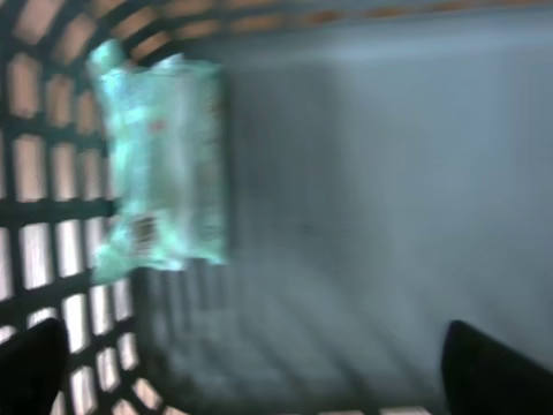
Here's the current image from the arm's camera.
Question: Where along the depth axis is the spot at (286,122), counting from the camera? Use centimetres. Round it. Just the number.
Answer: 24

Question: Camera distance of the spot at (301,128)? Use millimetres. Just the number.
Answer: 238

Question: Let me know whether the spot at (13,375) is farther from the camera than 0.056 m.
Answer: yes

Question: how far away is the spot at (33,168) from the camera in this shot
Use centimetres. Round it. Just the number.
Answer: 15

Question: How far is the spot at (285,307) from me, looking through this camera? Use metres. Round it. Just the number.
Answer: 0.24

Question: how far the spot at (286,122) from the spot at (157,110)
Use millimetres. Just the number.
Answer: 83

